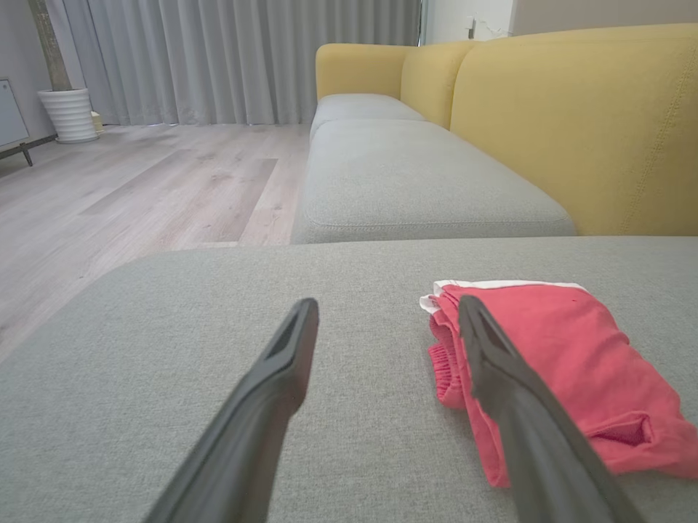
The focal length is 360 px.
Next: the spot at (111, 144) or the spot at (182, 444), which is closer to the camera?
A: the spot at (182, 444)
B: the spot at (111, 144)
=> A: the spot at (182, 444)
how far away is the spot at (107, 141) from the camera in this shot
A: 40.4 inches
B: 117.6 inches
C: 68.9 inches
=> B: 117.6 inches
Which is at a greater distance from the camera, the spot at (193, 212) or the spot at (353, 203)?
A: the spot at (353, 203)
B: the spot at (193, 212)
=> B: the spot at (193, 212)
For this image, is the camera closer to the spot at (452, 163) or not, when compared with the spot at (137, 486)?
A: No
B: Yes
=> A: No
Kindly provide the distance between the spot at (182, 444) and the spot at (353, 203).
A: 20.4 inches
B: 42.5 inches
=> A: 20.4 inches
